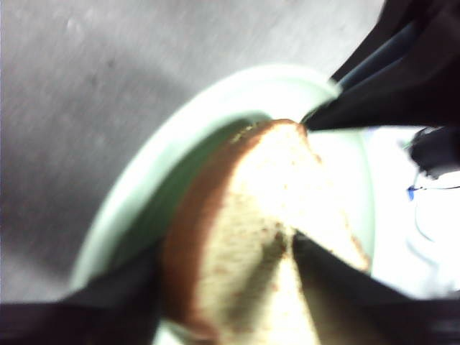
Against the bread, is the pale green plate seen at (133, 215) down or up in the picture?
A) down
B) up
B
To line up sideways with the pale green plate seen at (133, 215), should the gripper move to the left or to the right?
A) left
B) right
A
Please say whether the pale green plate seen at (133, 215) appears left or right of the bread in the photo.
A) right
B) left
B
